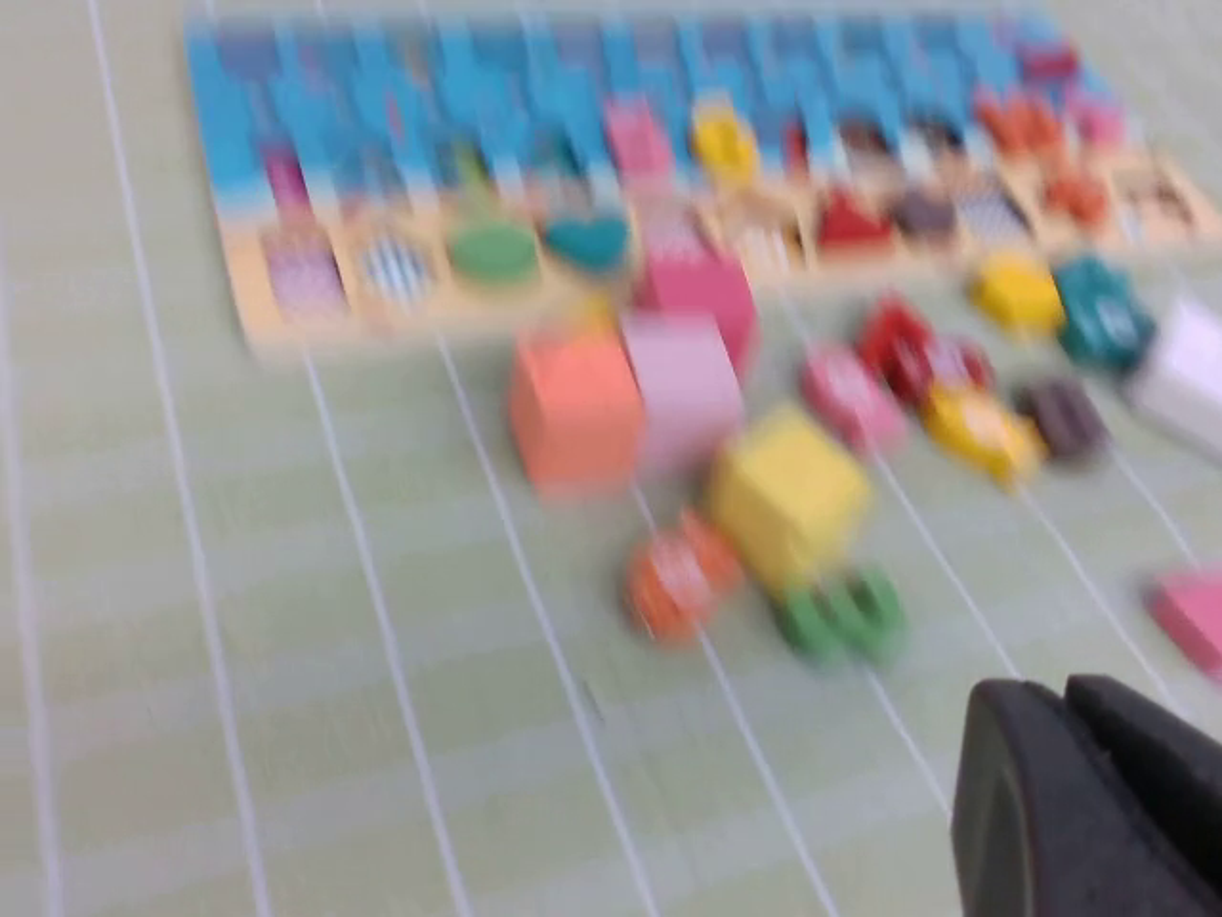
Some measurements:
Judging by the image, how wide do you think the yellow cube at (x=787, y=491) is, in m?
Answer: 0.046 metres
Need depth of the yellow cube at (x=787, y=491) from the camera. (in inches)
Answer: 14.1 inches
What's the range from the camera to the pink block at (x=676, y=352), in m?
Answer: 0.382 metres
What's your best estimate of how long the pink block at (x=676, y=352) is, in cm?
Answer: 5.1 centimetres
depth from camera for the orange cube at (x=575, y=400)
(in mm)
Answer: 361 millimetres
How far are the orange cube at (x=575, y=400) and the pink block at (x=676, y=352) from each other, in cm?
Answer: 4.2 centimetres
